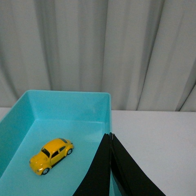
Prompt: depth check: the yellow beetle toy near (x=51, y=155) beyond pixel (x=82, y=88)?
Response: No

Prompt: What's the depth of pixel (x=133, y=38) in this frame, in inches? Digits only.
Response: 16.9

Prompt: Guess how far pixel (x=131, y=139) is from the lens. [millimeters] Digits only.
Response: 451

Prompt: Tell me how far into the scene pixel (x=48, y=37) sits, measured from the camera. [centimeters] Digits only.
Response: 42.9

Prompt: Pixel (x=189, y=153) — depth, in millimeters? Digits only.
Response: 418

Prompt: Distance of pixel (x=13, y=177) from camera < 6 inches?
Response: No

